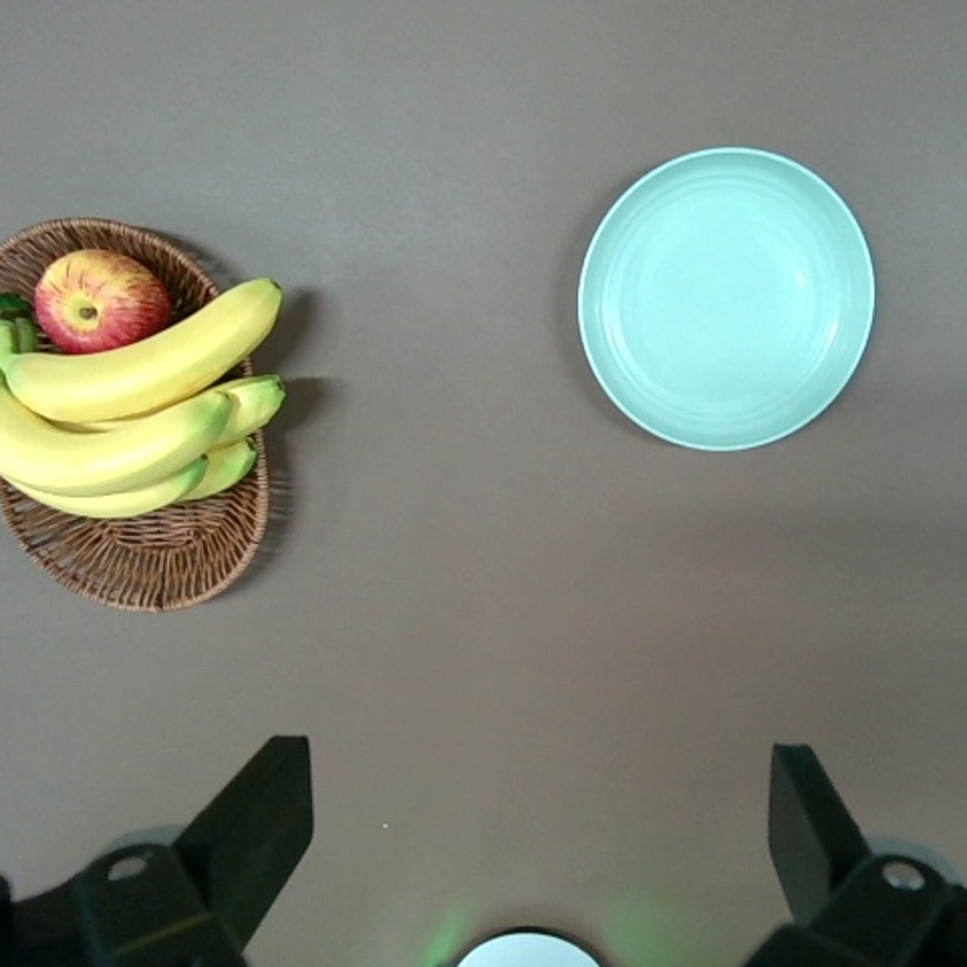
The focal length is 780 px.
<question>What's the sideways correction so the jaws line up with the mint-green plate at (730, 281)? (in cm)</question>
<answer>10.6 right</answer>
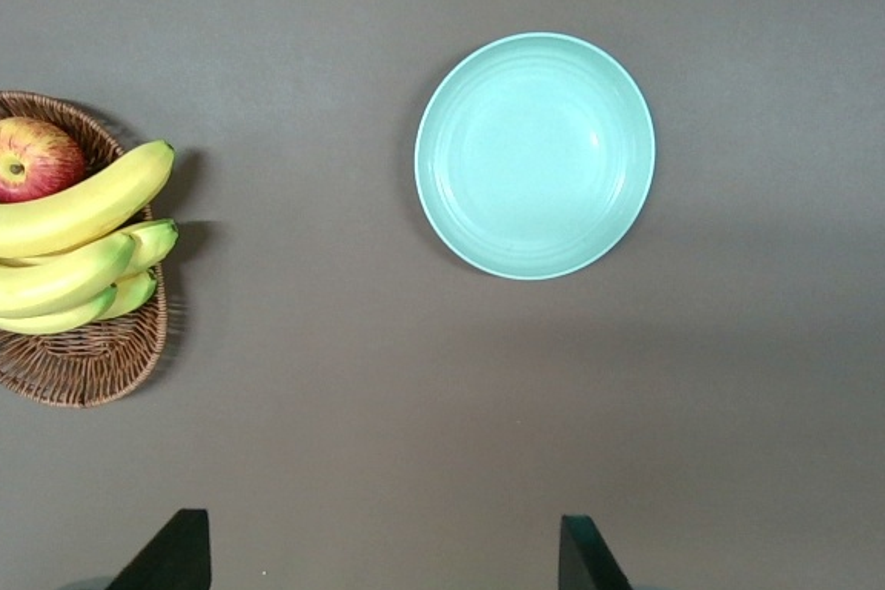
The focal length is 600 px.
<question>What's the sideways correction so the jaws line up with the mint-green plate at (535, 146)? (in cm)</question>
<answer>10.6 right</answer>
